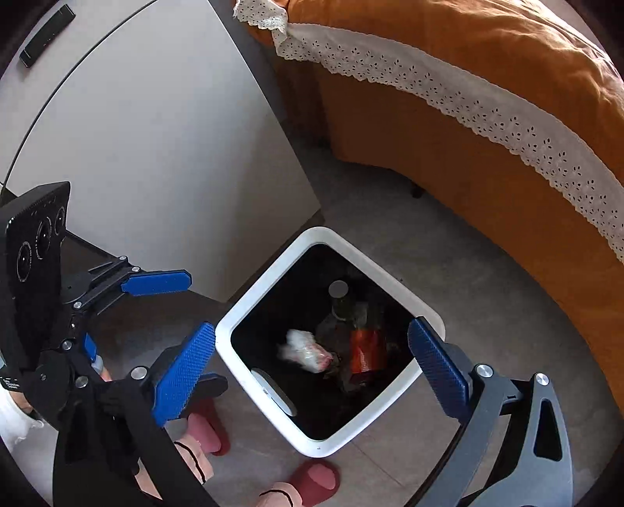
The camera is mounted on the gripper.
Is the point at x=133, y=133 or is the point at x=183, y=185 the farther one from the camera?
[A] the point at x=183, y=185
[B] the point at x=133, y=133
[A]
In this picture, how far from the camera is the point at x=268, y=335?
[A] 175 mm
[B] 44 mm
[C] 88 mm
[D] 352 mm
[D]
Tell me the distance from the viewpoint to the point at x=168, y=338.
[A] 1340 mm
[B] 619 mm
[B]
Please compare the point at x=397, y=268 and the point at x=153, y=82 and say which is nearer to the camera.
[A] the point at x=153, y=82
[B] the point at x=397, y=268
[A]
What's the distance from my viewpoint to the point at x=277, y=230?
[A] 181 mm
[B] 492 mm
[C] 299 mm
[B]
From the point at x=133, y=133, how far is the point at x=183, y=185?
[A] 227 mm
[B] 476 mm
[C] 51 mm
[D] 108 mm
[D]
